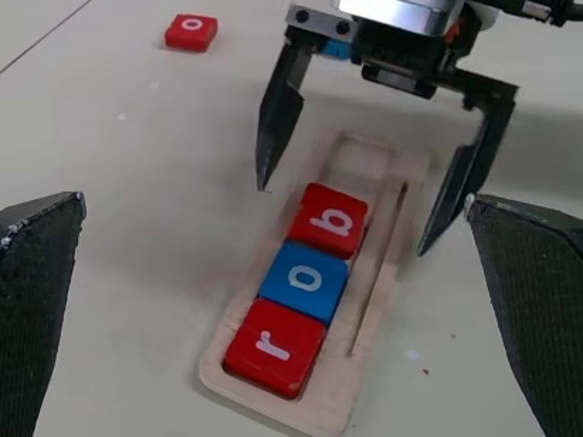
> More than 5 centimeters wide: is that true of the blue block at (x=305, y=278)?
no
